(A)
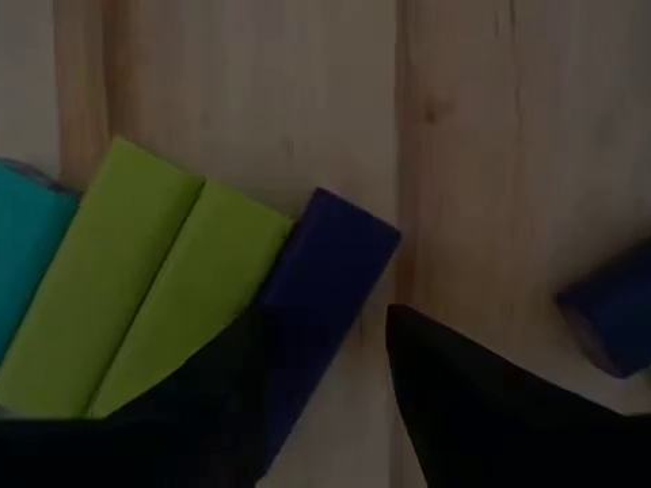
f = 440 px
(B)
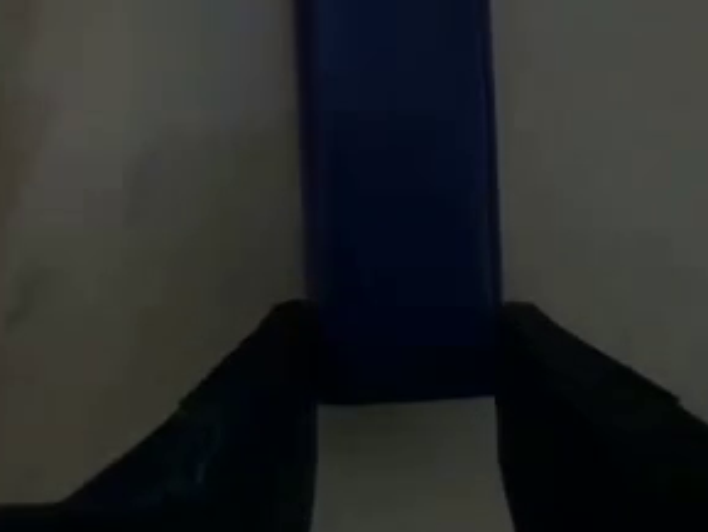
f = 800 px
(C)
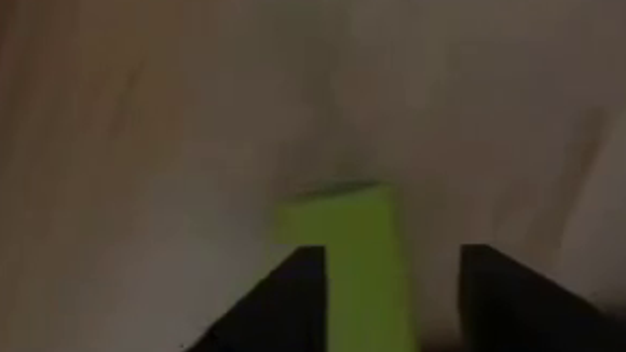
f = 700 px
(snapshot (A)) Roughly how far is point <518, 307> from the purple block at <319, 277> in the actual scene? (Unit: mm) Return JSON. {"estimate_mm": 61}
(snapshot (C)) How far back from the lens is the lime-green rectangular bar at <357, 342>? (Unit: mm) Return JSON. {"estimate_mm": 151}
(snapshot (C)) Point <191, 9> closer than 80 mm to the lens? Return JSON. {"estimate": false}
